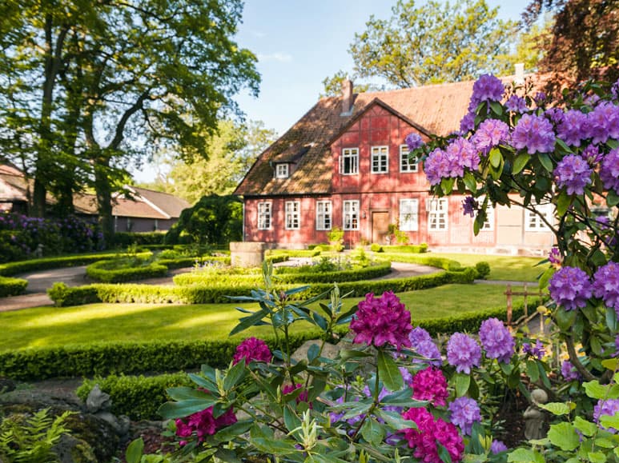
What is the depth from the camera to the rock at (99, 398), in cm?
403.1
